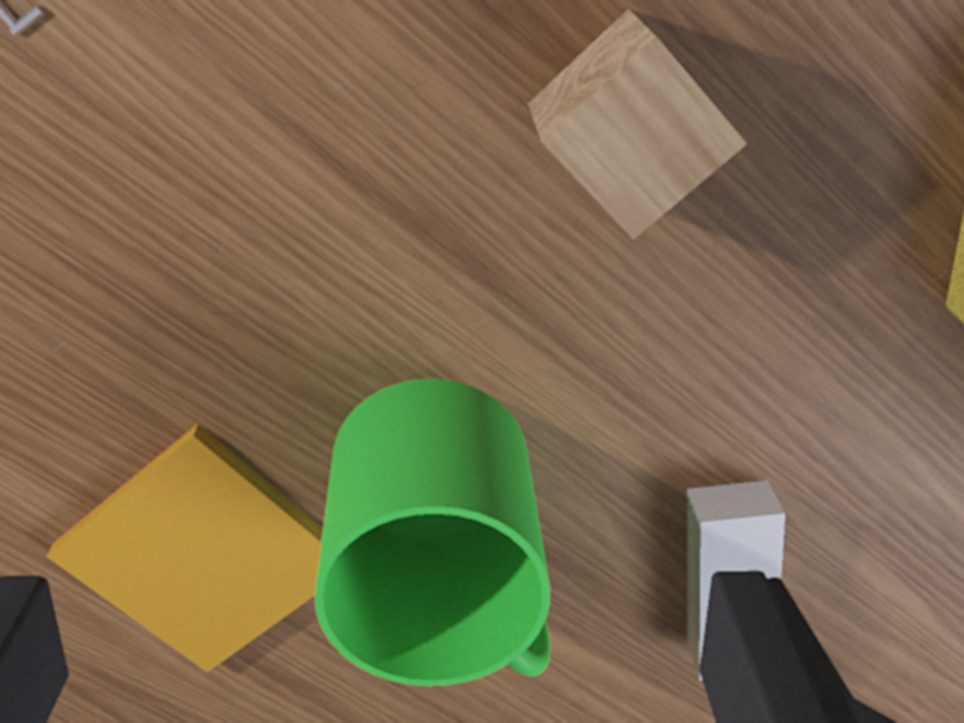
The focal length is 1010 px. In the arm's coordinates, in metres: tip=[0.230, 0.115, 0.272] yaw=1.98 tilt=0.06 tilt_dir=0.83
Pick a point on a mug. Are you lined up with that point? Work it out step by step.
Mug: pixel (433, 565)
Going straight down, the gripper lands at: (405, 105)
Error right in the picture ≈ 0.006 m
Error up in the picture ≈ -0.202 m
Picture right, in the arm's axes = (cos(yaw), sin(yaw)) = (cos(1.98), sin(1.98)) = (-0.398, 0.917)
Picture up, in the arm's axes = (-sin(yaw), cos(yaw)) = (-0.917, -0.398)
Move = error right × picture right + error up × picture up = 0.006 × (-0.398, 0.917) + (-0.202) × (-0.917, -0.398) = (0.183, 0.086) m
Goal = tip + move = (0.230, 0.115) + (0.183, 0.086) = (0.413, 0.201) m
Length of the move = √(0.183² + 0.086²) = 0.202 m
Lined up (within 0.02 m)? 0.202 ≥ 0.02, so no
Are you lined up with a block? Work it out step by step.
Block: pixel (729, 543)
Going straight down, the gripper lands at: (405, 105)
Error right in the picture ≈ 0.138 m
Error up in the picture ≈ -0.191 m
Picture right, in the arm's axes = (cos(yaw), sin(yaw)) = (cos(1.98), sin(1.98)) = (-0.398, 0.917)
Picture up, in the arm's axes = (-sin(yaw), cos(yaw)) = (-0.917, -0.398)
Move = error right × picture right + error up × picture up = 0.138 × (-0.398, 0.917) + (-0.191) × (-0.917, -0.398) = (0.120, 0.203) m
Goal = tip + move = (0.230, 0.115) + (0.120, 0.203) = (0.350, 0.318) m
Length of the move = √(0.120² + 0.203²) = 0.236 m
Lined up (within 0.02 m)? 0.236 ≥ 0.02, so no
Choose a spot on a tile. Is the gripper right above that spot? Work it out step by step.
Tile: pixel (196, 550)
Going straight down, the gripper lands at: (405, 105)
Error right in the picture ≈ -0.102 m
Error up in the picture ≈ -0.200 m
Picture right, in the arm's axes = (cos(yaw), sin(yaw)) = (cos(1.98), sin(1.98)) = (-0.398, 0.917)
Picture up, in the arm's axes = (-sin(yaw), cos(yaw)) = (-0.917, -0.398)
Move = error right × picture right + error up × picture up = -0.102 × (-0.398, 0.917) + (-0.200) × (-0.917, -0.398) = (0.224, -0.014) m
Goal = tip + move = (0.230, 0.115) + (0.224, -0.014) = (0.454, 0.101) m
Length of the move = √(0.224² + (-0.014)²) = 0.224 m
Lined up (within 0.02 m)? 0.224 ≥ 0.02, so no
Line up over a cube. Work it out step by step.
Cube: pixel (633, 125)
Going straight down, the gripper lands at: (405, 105)
Error right in the picture ≈ 0.075 m
Error up in the picture ≈ 0.005 m
Picture right, in the arm's axes = (cos(yaw), sin(yaw)) = (cos(1.98), sin(1.98)) = (-0.398, 0.917)
Picture up, in the arm's axes = (-sin(yaw), cos(yaw)) = (-0.917, -0.398)
Move = error right × picture right + error up × picture up = 0.075 × (-0.398, 0.917) + 0.005 × (-0.917, -0.398) = (-0.034, 0.067) m
Goal = tip + move = (0.230, 0.115) + (-0.034, 0.067) = (0.196, 0.182) m
Length of the move = √((-0.034)² + 0.067²) = 0.075 m
Lined up before moving (within 0.02 m)? 0.075 ≥ 0.02, so no
